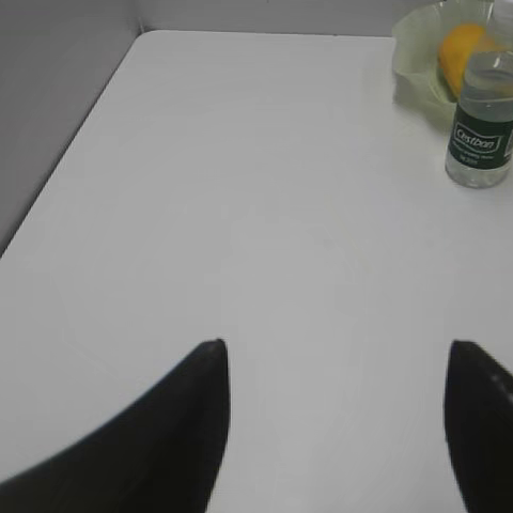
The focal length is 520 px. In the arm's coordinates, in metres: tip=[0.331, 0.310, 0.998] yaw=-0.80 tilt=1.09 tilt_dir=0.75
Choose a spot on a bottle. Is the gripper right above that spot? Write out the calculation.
Bottle: at (500, 68)
Spot straight below the gripper: below the image
Gap right in the image: about 0.138 m
Gap up in the image: about 0.319 m
Image right, in the arm's axes = (cos(yaw), sin(yaw)) = (cos(-0.80), sin(-0.80)) = (0.697, -0.717)
Image up, in the arm's axes = (-sin(yaw), cos(yaw)) = (0.717, 0.697)
Move = gap right * image right + gap up * image up = 0.138 * (0.697, -0.717) + 0.319 * (0.717, 0.697) = (0.325, 0.123) m
Goal = tip + move = (0.331, 0.310) + (0.325, 0.123) = (0.656, 0.433) m
Distance to move = sqrt(0.325^2 + 0.123^2) = 0.347 m
Lined up (within 0.02 m)? 0.347 >= 0.02, so no
